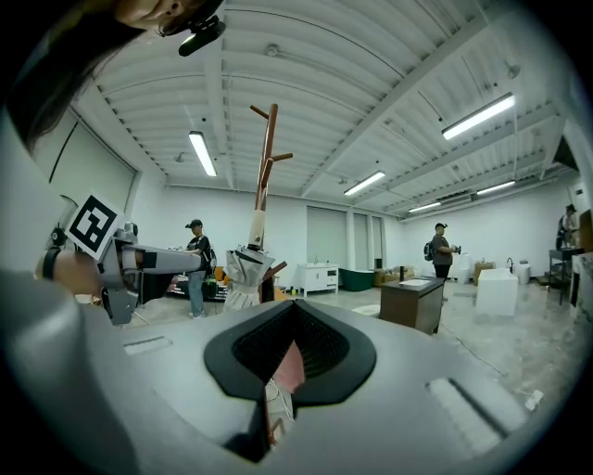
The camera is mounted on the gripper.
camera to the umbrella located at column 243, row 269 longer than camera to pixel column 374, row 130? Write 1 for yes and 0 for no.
0

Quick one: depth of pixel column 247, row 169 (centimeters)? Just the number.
277.0

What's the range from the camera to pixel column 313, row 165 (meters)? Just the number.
2.655

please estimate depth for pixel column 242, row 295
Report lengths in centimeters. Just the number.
29.2

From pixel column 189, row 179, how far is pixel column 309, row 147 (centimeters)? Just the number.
300.1

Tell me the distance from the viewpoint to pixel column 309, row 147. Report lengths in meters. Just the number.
2.142

